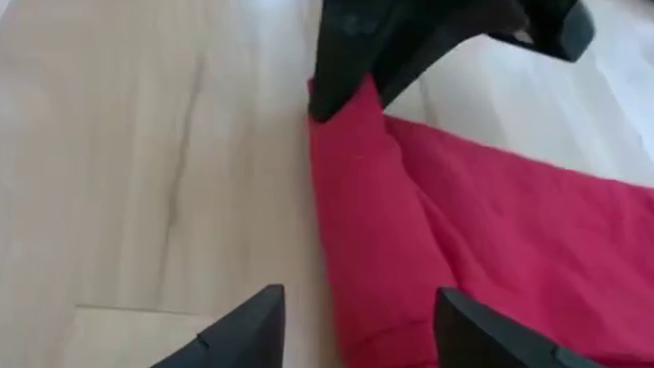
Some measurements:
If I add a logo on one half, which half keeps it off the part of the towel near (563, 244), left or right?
Left.
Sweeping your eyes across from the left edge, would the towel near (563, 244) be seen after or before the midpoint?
After.
